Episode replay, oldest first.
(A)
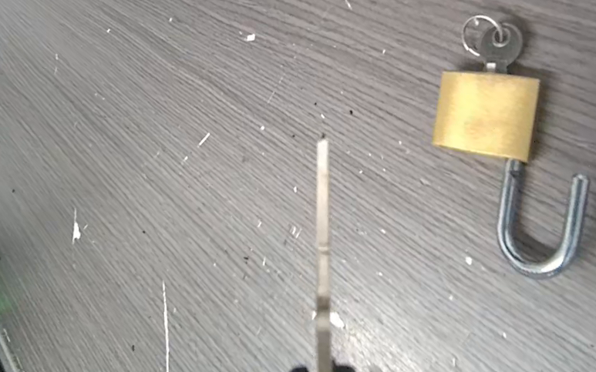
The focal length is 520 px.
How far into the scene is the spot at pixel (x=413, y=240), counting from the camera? 204 mm
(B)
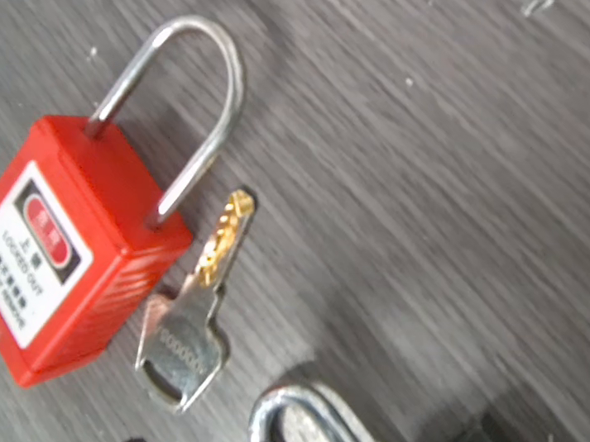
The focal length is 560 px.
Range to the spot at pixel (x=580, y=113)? 93 mm
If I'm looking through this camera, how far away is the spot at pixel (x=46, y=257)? 136 mm
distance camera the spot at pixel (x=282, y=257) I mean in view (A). 245 mm
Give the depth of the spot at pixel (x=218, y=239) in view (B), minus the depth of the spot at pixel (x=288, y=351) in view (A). -105 mm
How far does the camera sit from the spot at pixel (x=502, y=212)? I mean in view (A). 179 mm
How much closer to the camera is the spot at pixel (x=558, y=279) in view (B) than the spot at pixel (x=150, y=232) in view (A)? 209 mm
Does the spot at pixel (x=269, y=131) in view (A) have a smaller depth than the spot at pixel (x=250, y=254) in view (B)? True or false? false
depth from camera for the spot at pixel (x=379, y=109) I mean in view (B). 113 mm
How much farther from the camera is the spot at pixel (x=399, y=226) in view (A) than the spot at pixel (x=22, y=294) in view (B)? 68 mm
